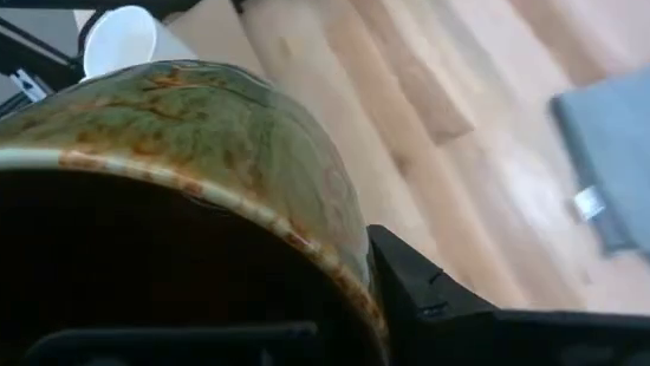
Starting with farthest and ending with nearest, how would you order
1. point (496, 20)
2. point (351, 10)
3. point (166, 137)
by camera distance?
1. point (351, 10)
2. point (496, 20)
3. point (166, 137)

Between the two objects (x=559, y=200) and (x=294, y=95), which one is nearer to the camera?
(x=559, y=200)

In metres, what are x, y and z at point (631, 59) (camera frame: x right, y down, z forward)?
(0.274, -0.111, 0.354)

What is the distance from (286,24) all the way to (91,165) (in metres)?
0.459

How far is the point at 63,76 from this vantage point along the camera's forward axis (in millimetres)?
441

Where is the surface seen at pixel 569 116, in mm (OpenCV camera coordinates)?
(214, -59, 346)

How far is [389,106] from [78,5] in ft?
1.186

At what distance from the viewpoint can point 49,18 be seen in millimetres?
415

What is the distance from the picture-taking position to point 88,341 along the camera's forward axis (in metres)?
0.035

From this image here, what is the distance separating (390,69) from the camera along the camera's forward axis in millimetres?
418

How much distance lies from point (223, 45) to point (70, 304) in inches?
14.91

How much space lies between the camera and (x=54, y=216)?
4.27 inches

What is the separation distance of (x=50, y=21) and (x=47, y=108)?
470mm

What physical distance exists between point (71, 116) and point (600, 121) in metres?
0.393

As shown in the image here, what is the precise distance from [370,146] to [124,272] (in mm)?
310

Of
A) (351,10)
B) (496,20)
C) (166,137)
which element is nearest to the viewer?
(166,137)

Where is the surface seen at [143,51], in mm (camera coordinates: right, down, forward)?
(-169, -123, 344)

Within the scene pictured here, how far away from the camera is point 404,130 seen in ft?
1.316

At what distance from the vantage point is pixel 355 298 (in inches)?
2.68

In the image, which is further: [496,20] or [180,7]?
[180,7]

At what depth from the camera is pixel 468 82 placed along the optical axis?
0.392m

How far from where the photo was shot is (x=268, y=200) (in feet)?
0.208
